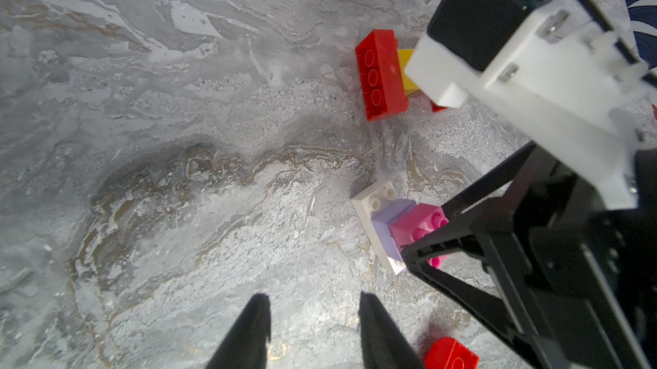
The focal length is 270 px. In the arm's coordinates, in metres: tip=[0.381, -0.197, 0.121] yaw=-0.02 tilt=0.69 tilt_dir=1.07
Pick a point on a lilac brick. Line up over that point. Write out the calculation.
Lilac brick: pixel (402, 205)
Spot straight below the gripper: (263, 251)
Error right in the image ≈ 0.104 m
Error up in the image ≈ 0.031 m
Image right, in the arm's axes = (cos(yaw), sin(yaw)) = (cos(-0.02), sin(-0.02)) = (1.000, -0.020)
Image up, in the arm's axes = (-sin(yaw), cos(yaw)) = (0.020, 1.000)
Move = error right × image right + error up × image up = 0.104 × (1.000, -0.020) + 0.031 × (0.020, 1.000) = (0.105, 0.029) m
New position = tip + move = (0.381, -0.197) + (0.105, 0.029) = (0.486, -0.168) m
Length of the move = √(0.105² + 0.029²) = 0.109 m
Lined up before moving (within 0.02 m)? 0.109 ≥ 0.02, so no
